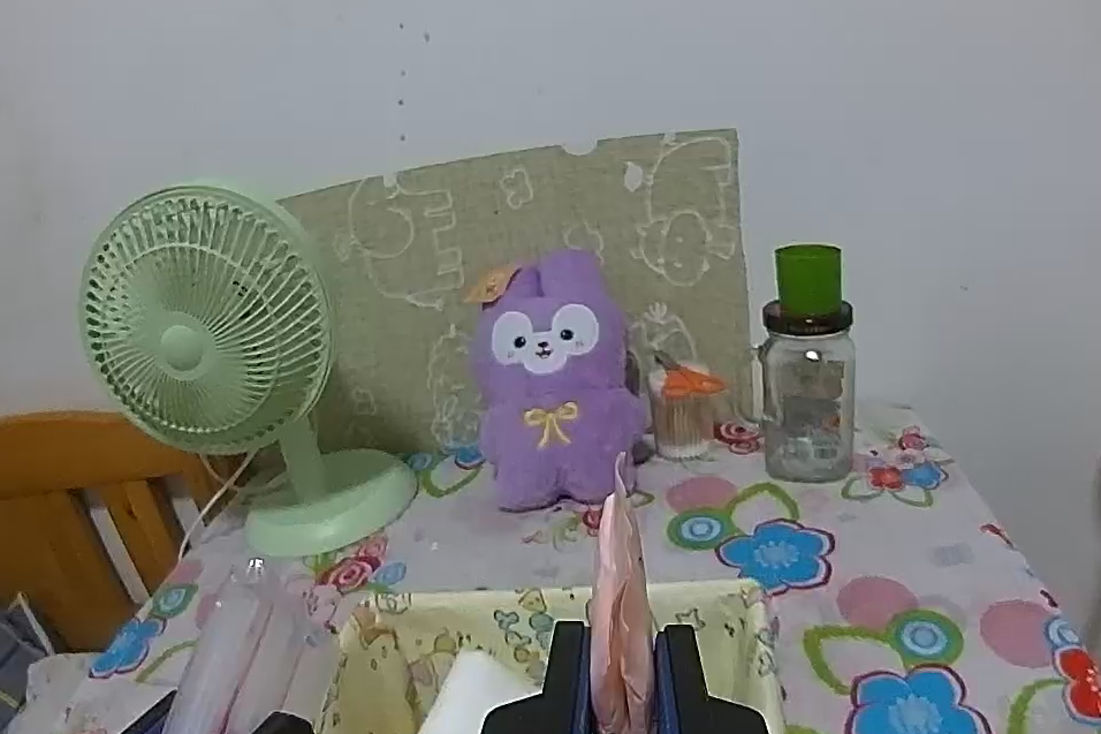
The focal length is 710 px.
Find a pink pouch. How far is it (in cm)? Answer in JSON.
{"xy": [622, 605], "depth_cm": 11.1}
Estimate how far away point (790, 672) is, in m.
0.39
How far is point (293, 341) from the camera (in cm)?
45.9
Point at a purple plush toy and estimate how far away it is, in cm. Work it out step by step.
Location: (564, 413)
Opposite edges: (481, 385), (624, 372)
Apparent span = sqrt((624 - 481)^2 + (385 - 372)^2) = 144 px
Physical span ≈ 12.0 cm
Depth = focal length * physical span / apparent span = 710 * 12.0 / 144 = 59.2 cm
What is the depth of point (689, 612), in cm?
31.7
